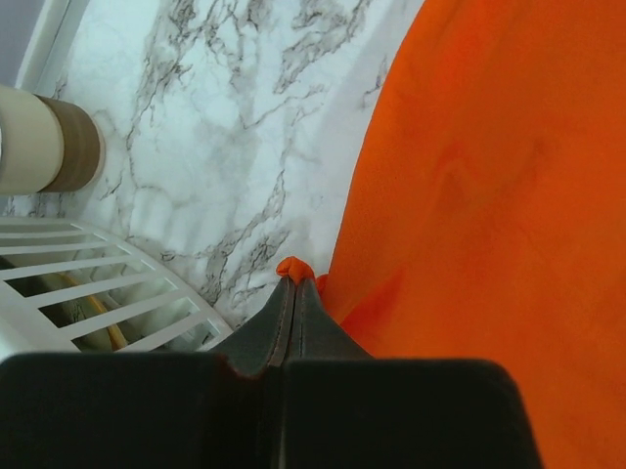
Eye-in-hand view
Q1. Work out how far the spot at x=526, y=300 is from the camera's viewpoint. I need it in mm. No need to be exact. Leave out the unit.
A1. 226

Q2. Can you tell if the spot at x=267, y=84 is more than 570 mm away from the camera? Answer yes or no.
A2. No.

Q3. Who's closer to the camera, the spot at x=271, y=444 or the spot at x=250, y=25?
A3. spot at x=271, y=444

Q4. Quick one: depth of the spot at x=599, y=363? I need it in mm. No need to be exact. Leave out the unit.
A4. 220

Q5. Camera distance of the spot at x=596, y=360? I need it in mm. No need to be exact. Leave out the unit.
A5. 220

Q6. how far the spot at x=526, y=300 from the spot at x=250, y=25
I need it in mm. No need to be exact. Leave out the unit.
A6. 247

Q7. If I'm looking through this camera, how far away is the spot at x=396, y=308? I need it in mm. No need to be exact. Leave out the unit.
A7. 245

